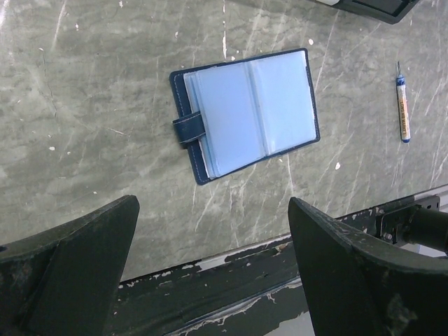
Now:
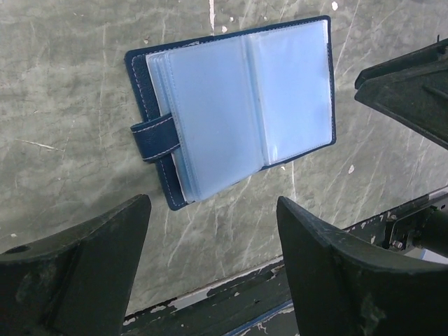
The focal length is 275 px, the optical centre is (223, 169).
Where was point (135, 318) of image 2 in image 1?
[170, 272]
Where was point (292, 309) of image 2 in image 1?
[296, 286]
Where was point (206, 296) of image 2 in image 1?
[224, 262]
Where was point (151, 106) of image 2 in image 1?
[186, 107]
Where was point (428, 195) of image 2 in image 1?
[413, 196]
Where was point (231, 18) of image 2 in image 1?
[237, 51]
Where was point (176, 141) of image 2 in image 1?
[202, 130]
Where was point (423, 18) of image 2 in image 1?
[383, 49]
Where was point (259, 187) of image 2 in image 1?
[262, 174]
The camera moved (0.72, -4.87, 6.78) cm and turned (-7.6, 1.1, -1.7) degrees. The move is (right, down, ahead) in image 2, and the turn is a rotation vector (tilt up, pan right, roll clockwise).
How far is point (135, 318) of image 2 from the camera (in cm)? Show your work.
In image 1: (170, 272)
Lens distortion: small
With the camera's turn undone = (170, 272) rotated by (7.6, -1.1, 1.7) degrees = (164, 231)
Shift in y = 231 - 318 = -87 px
Pixels from centre = 231 - 169 = 62 px
Depth = (focal length * move down - pixels from centre * move ahead) / shift = (275 * (-4.87) - 62 * 6.78) / (-87) = (-1339.25 - 420.36) / (-87) = -1759.61 / (-87) = 20.2 cm
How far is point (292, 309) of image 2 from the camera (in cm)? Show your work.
In image 1: (296, 286)
Lens distortion: small
With the camera's turn undone = (296, 286) rotated by (7.6, -1.1, 1.7) degrees = (284, 246)
Shift in y = 246 - 309 = -63 px
Pixels from centre = 246 - 169 = 77 px
Depth = (focal length * move down - pixels from centre * move ahead) / shift = (275 * (-4.87) - 77 * 6.78) / (-63) = (-1339.25 - 522.06) / (-63) = -1861.31 / (-63) = 29.5 cm
